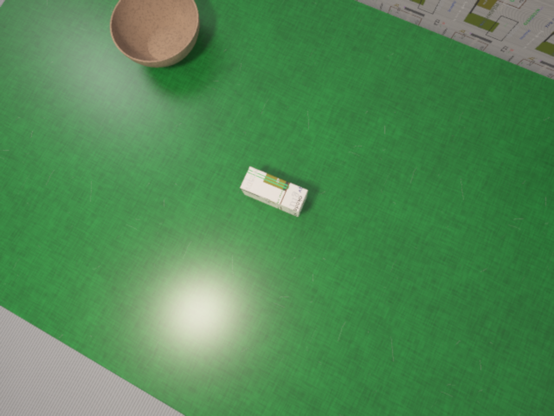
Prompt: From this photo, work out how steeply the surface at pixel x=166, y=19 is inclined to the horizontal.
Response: 40 degrees

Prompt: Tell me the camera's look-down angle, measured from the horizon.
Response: 80 degrees

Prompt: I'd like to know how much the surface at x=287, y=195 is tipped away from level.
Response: 0 degrees

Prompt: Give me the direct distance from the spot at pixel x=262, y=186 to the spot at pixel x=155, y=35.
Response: 32.4 cm

